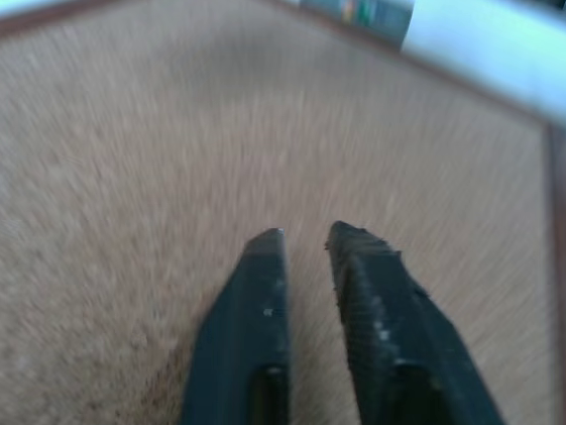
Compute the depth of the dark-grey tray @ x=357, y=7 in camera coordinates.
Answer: 35.2 cm.
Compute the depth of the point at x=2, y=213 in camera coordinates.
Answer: 12.1 cm.
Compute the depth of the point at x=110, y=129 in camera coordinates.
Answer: 15.8 cm.
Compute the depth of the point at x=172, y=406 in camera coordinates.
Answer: 9.8 cm.
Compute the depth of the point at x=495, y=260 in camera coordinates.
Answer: 16.4 cm.
